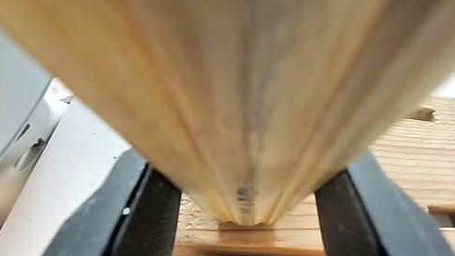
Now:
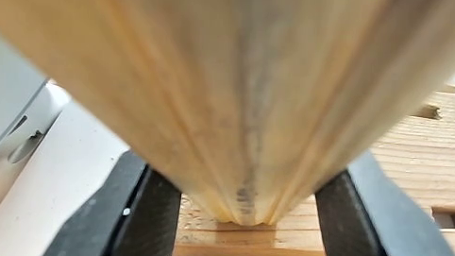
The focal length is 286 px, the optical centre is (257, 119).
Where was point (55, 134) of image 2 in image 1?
[56, 141]
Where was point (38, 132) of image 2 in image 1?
[40, 140]
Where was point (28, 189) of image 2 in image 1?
[37, 192]
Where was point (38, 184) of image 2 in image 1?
[46, 187]
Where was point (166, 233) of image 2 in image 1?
on the gripper
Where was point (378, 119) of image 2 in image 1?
on the gripper
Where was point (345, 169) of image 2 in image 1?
on the gripper
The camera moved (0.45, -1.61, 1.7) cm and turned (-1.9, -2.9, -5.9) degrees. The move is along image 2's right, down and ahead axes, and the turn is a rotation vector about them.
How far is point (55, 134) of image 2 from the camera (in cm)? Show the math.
Same point in image 1: (56, 141)
Lens distortion: small
Corrected for the turn = (56, 141) rotated by (1.9, 2.9, 5.9) degrees = (76, 112)
Disparity in y = 112 - 134 = -22 px
Pixels from centre = 112 - 119 = -7 px
Depth = (focal length · move down - pixels from centre · move ahead) / disparity = (286 · (-1.61) - (-7) · 1.7) / (-22) = (-460.46 - (-11.9)) / (-22) = -448.56 / (-22) = 20.4 cm
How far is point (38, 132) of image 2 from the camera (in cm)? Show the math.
Same point in image 1: (40, 140)
Lens distortion: small
Corrected for the turn = (40, 140) rotated by (1.9, 2.9, 5.9) degrees = (62, 109)
Disparity in x = 62 - 38 = 24 px
Pixels from centre = 62 - 257 = -195 px
Depth = (focal length · move right - pixels from centre · move ahead) / disparity = (286 · 0.45 - (-195) · 1.7) / 24 = (128.7 - (-331.5)) / 24 = 460.2 / 24 = 19.2 cm
